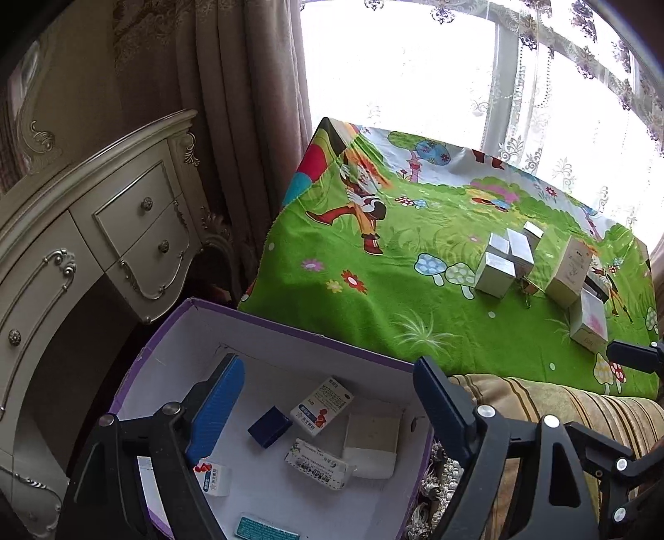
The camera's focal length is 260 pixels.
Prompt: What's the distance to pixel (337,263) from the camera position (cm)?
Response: Roughly 29.5cm from the viewpoint.

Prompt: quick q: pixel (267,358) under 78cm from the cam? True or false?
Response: true

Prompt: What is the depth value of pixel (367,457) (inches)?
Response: Maybe 9.5in.

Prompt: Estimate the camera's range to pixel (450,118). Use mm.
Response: Somewhere near 571mm.

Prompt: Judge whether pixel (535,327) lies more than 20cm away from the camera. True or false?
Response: true

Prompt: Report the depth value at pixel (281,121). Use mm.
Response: Maybe 486mm.

